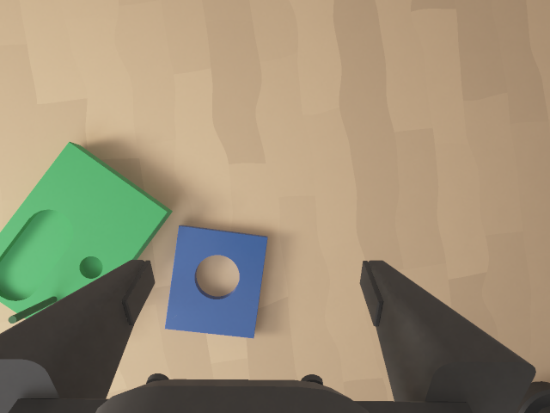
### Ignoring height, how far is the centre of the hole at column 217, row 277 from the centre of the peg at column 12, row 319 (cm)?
16.6

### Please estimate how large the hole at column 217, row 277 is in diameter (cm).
4.9

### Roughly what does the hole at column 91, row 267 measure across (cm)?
2.3

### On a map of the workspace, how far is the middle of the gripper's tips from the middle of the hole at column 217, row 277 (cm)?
6.5

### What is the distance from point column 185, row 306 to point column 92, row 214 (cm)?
13.6

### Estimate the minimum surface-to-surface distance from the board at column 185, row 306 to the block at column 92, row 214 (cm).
1.6

